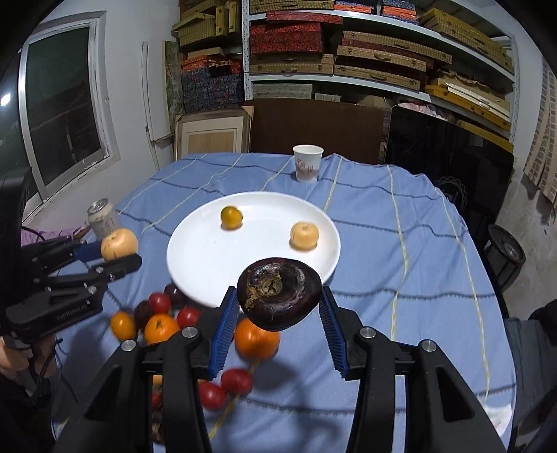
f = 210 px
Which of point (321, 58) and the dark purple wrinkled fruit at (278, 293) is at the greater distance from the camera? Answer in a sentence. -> It would be point (321, 58).
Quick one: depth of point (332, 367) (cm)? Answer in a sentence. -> I'd say 19.5 centimeters.
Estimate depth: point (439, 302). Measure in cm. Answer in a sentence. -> Its depth is about 23.7 centimeters.
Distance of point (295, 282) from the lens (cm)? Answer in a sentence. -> It's 11.3 centimeters away.
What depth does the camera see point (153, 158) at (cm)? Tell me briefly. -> 134.2 centimeters.
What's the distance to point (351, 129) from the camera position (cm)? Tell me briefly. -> Approximately 112.9 centimeters.
